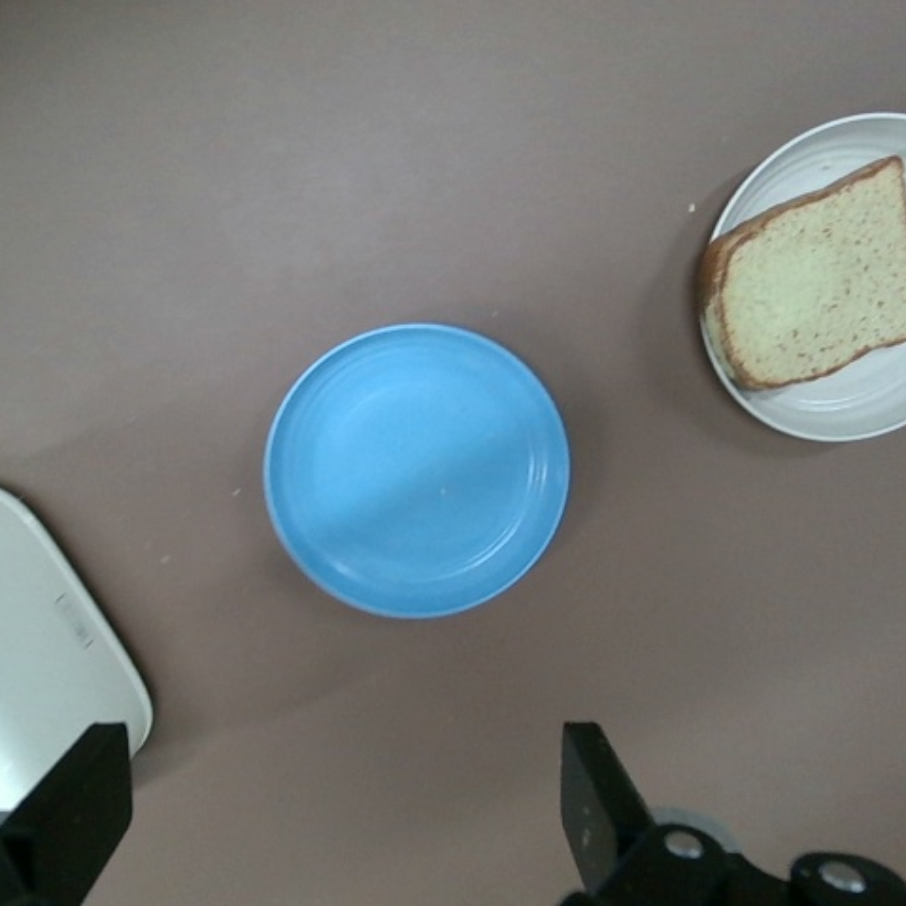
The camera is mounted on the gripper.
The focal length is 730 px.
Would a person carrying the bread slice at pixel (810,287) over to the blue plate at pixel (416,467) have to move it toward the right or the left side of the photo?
left
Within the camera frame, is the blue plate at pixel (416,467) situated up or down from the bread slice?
down
